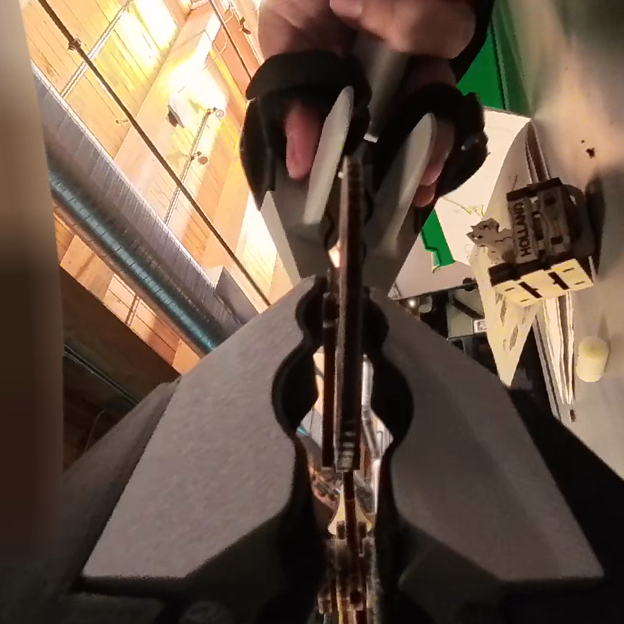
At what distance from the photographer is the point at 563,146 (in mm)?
198

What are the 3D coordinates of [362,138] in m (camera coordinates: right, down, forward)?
(0.021, -0.067, 0.207)

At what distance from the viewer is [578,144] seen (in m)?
0.167

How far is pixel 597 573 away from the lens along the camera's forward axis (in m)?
0.061

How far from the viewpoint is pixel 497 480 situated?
0.074 metres

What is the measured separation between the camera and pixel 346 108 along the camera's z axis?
0.615 ft

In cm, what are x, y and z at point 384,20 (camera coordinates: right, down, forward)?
(2.8, -10.8, 19.9)

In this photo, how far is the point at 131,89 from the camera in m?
4.883

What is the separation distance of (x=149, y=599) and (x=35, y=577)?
1.5 centimetres

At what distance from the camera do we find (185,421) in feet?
0.289

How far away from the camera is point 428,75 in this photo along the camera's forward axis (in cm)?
21.5

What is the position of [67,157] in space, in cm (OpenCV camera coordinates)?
(-117.8, -74.4, 268.6)

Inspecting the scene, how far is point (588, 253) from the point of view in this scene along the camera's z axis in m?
0.161
